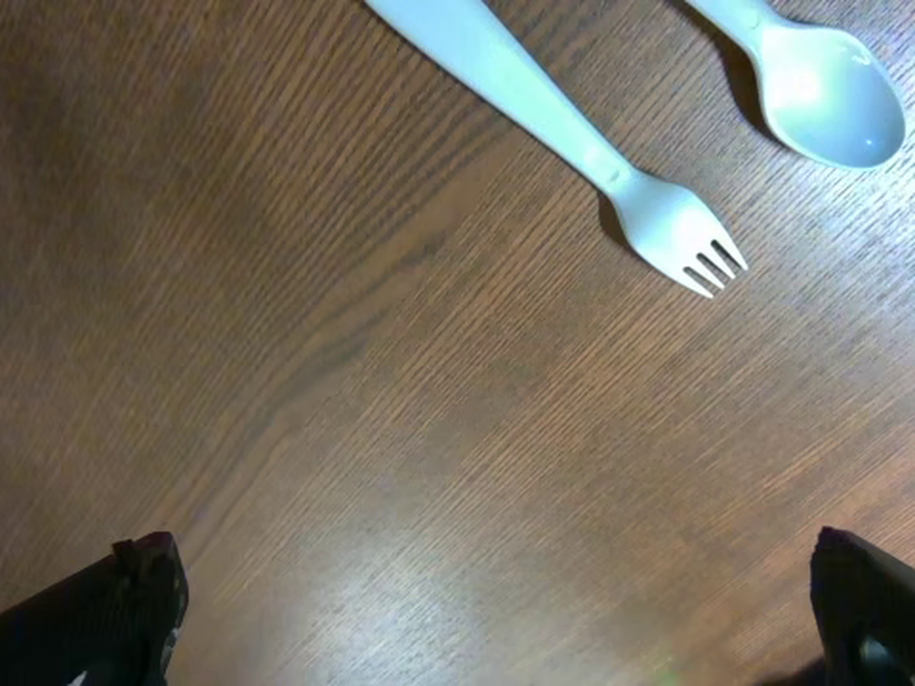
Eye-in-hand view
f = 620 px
Quick one: lateral offset from the jaws to the white spoon at pixel (x=833, y=107)? Tell me briefly.
10.6 cm right, roughly.
What's the approach distance from the fingertips to the white spoon at pixel (x=833, y=107)? Tell me briefly.
Around 12.9 cm forward.
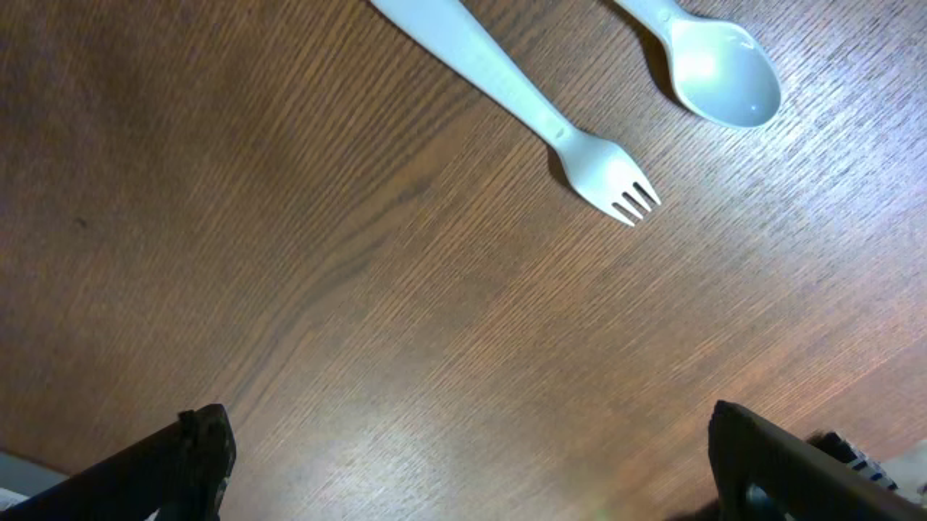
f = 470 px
Quick one: lateral offset from the jaws to the spoon at pixel (x=722, y=70)? Tell me briefly.
10.3 cm right, roughly.
What's the approach distance from the fingertips to the fork at pixel (x=606, y=178)? Tell me briefly.
Around 12.8 cm forward.
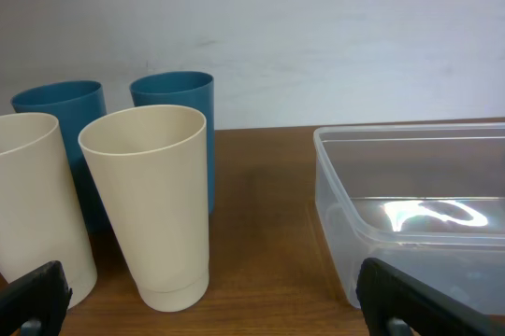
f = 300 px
Quick one: lateral offset from the jaws to the container at pixel (x=415, y=187)? Tell me briefly.
25.1 cm right, roughly.
What's the approach distance from the fingertips to the container at pixel (x=415, y=187)? Tell me briefly.
Around 25.9 cm forward.
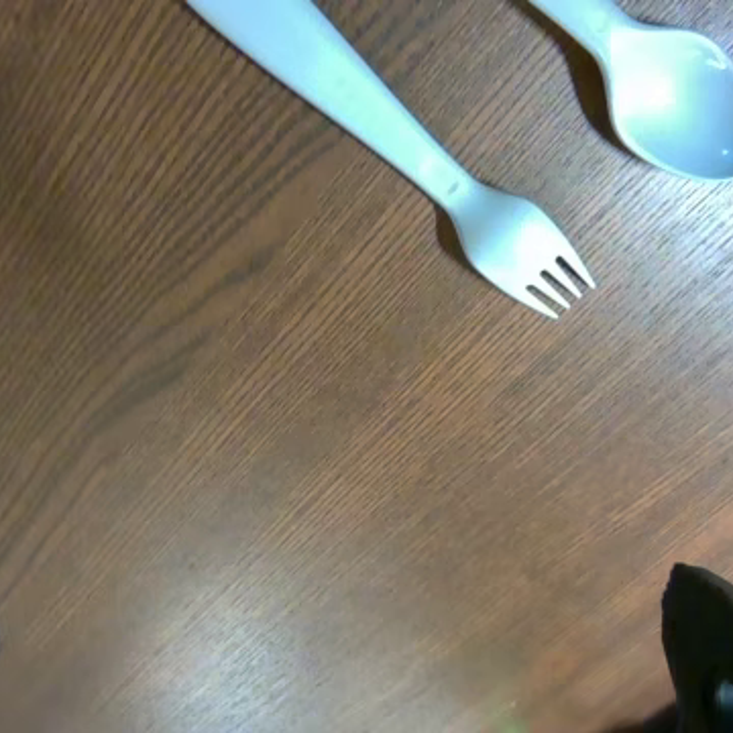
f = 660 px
Quick one: lateral offset from the jaws to the fork at pixel (x=284, y=33)? Tell me briefly.
0.8 cm left, roughly.
What's the approach distance from the fingertips to the spoon at pixel (x=681, y=102)? Tell me briefly.
Around 12.9 cm forward.
